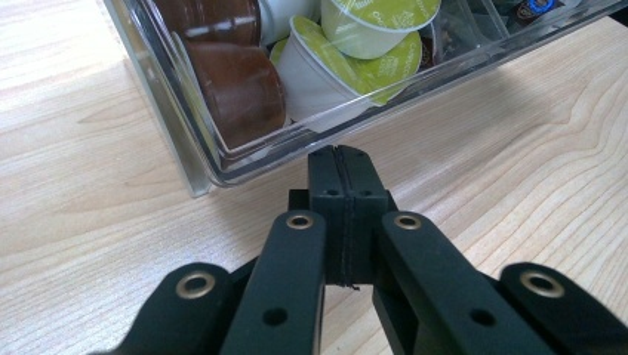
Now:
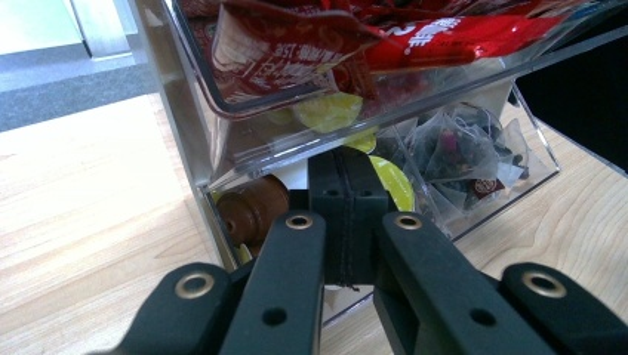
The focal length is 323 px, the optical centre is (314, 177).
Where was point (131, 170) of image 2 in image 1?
[48, 25]
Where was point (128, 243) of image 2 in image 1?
[40, 105]
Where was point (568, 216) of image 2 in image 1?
[610, 93]
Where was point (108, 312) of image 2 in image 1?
[7, 184]
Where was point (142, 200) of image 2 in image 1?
[64, 58]
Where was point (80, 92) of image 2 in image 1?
hidden
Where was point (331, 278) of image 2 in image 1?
on the gripper
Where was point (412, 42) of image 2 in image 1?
out of view
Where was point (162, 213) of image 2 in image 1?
[90, 73]
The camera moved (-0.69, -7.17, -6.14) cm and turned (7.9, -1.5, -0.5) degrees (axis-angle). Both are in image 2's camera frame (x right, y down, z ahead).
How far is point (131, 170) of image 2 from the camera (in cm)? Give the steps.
Match in image 1: (48, 25)
Lens distortion: small
Without the rotation = (48, 25) rotated by (-7.9, 1.5, 0.5) degrees = (76, 77)
Shift in y = 77 − 170 = -93 px
Pixels from centre = 77 − 177 = -100 px
Depth = (focal length × move down − pixels from centre × move ahead) / shift = (323 × (-7.17) − (-100) × (-6.14)) / (-93) = (-2315.91 − 614) / (-93) = -2929.91 / (-93) = 31.5 cm
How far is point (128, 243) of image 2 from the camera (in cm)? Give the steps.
Match in image 1: (40, 105)
Lens distortion: small
Without the rotation = (40, 105) rotated by (-7.9, 1.5, 0.5) degrees = (60, 149)
Shift in y = 149 − 243 = -94 px
Pixels from centre = 149 − 177 = -28 px
Depth = (focal length × move down − pixels from centre × move ahead) / shift = (323 × (-7.17) − (-28) × (-6.14)) / (-94) = (-2315.91 − 171.92) / (-94) = -2487.83 / (-94) = 26.5 cm
